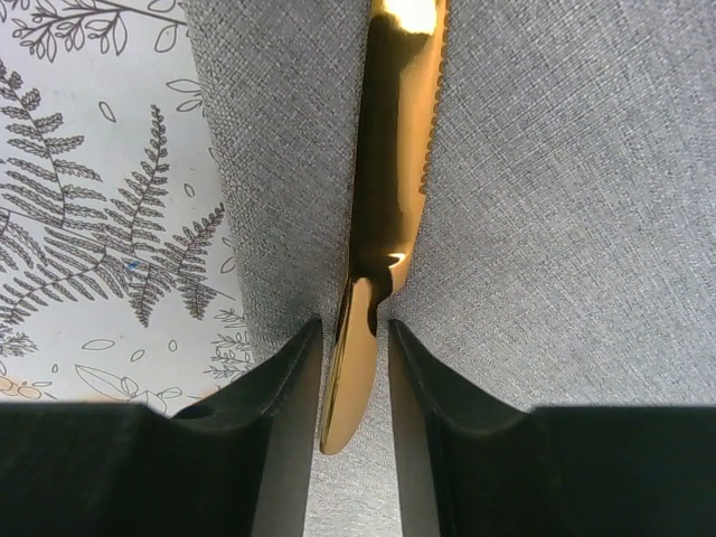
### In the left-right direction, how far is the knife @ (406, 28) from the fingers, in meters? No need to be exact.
The lateral offset of the knife @ (406, 28) from the gripper fingertips is 0.01 meters right.

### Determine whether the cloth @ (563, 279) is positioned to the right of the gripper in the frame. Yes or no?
Yes.

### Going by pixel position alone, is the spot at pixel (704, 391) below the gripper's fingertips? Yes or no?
Yes.

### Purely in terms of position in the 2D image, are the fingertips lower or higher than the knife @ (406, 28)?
In the 2D image, the fingertips appear lower than the knife @ (406, 28).

